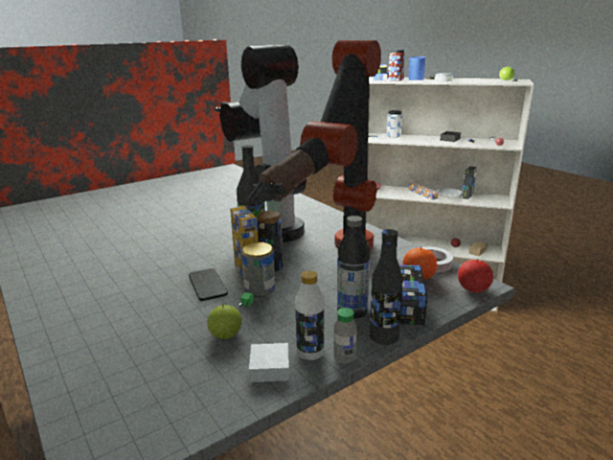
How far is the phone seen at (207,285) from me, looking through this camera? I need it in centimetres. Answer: 118 centimeters
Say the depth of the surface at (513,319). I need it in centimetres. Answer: 267 centimeters
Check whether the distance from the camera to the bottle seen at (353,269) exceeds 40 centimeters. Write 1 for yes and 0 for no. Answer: 1
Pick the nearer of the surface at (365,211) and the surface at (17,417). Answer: The surface at (365,211)
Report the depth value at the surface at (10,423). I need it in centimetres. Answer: 203 centimeters
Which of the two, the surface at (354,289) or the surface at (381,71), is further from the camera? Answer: The surface at (381,71)
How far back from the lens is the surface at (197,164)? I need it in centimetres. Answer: 214 centimeters
